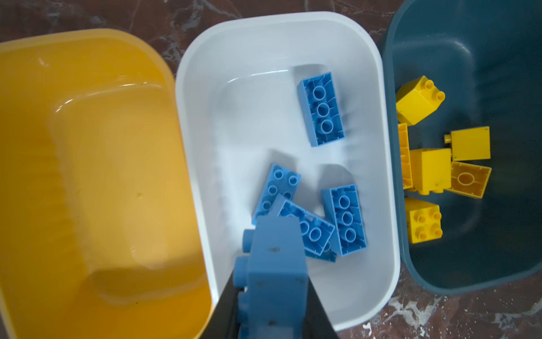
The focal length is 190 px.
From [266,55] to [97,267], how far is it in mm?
274

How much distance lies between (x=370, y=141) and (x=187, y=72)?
0.527 feet

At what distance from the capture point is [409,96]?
7.61 inches

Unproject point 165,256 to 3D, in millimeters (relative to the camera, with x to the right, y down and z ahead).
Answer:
(-117, 92, 213)

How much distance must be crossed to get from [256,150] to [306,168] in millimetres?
60

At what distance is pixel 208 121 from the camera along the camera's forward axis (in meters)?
0.183

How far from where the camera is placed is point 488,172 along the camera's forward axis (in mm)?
201

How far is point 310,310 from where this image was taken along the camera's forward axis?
0.213 ft

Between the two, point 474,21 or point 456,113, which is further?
point 456,113

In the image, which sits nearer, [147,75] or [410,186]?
[147,75]

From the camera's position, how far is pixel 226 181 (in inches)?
8.15

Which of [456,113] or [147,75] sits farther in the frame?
[456,113]

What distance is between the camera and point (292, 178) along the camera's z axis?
0.196 metres

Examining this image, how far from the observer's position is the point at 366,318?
0.554 feet

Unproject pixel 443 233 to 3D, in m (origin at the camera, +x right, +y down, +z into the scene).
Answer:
(0.213, 0.075, 0.233)

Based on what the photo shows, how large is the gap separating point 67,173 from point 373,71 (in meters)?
0.307

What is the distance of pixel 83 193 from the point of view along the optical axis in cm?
20.1

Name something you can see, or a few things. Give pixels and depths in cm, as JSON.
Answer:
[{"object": "blue lego", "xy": [274, 264], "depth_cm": 6.2}]
